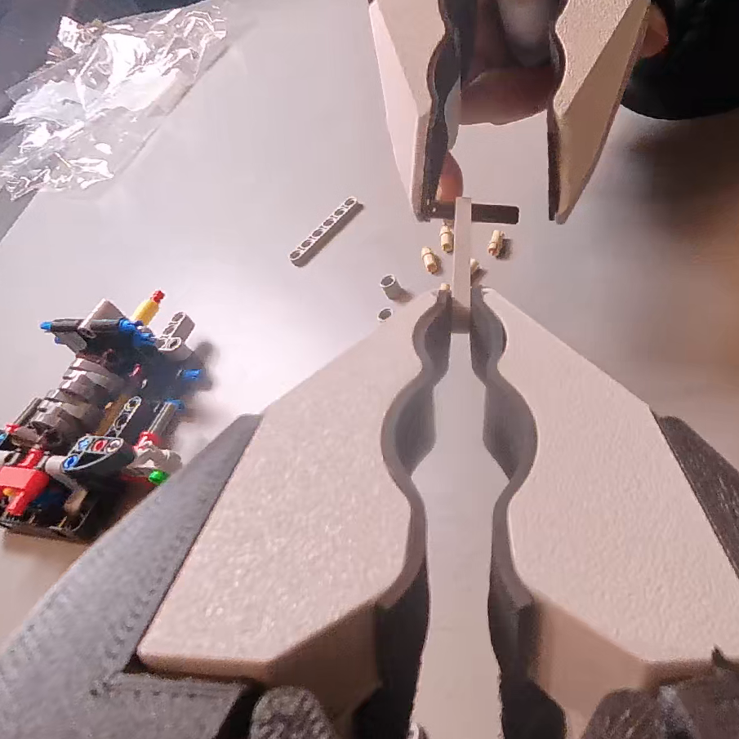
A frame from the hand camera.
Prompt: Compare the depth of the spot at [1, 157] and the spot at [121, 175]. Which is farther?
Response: The spot at [1, 157].

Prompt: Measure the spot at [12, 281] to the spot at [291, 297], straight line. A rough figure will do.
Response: Roughly 216 mm.

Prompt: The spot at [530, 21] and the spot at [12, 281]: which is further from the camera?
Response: The spot at [12, 281].

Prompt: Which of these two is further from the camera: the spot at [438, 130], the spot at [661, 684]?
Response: The spot at [438, 130].

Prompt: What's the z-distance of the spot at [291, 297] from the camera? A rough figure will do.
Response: Roughly 315 mm.

